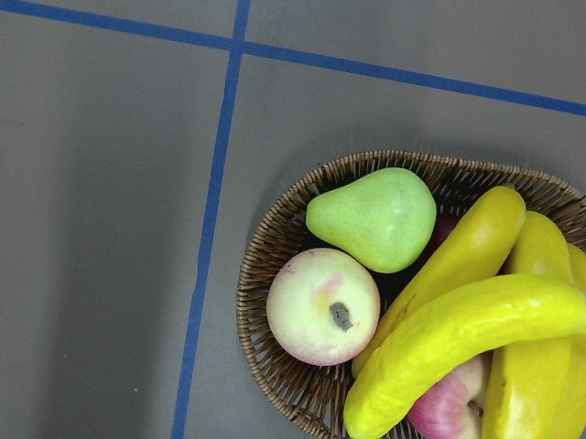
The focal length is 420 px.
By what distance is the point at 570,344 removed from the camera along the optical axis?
26.0 centimetres

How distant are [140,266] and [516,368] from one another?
11.13 inches

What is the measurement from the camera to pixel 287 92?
1.145 feet

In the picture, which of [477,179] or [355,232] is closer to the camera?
[355,232]

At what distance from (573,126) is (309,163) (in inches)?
9.26

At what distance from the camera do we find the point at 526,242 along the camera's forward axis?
10.87 inches

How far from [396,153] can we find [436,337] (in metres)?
0.138

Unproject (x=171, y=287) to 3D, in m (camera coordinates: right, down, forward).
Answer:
(-0.101, 0.058, 0.350)

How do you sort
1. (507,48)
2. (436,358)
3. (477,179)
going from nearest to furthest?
(436,358) < (477,179) < (507,48)

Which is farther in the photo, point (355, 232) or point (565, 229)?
point (565, 229)

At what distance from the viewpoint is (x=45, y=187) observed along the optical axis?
33.9cm

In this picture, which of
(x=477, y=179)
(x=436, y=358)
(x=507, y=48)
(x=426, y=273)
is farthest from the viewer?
(x=507, y=48)

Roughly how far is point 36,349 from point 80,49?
0.246 metres

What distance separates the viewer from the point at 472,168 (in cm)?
32.1

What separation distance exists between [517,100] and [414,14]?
0.380 ft

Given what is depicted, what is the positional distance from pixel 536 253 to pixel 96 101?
0.342 metres

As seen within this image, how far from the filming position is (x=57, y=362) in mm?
346

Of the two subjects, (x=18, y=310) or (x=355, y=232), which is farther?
(x=18, y=310)

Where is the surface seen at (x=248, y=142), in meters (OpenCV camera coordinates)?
(-0.037, -0.063, 0.349)

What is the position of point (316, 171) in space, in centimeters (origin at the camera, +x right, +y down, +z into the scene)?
(1.7, -3.5, 31.3)

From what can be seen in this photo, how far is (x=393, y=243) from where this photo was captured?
11.34 inches

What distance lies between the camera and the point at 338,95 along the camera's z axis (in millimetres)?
352

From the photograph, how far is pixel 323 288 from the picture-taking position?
282 millimetres
